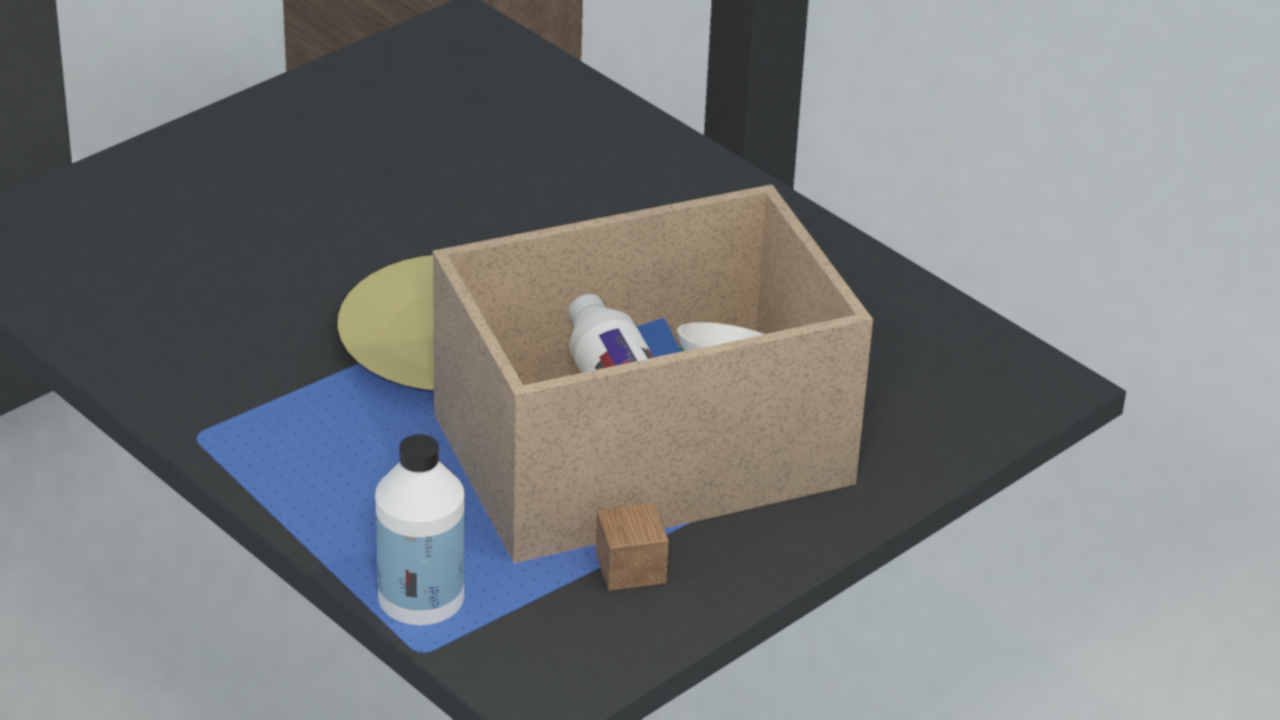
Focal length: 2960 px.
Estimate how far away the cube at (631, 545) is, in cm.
233.1
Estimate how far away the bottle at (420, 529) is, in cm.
224.6
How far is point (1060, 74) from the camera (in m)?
4.604
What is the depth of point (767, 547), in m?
2.379
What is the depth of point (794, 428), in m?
2.380
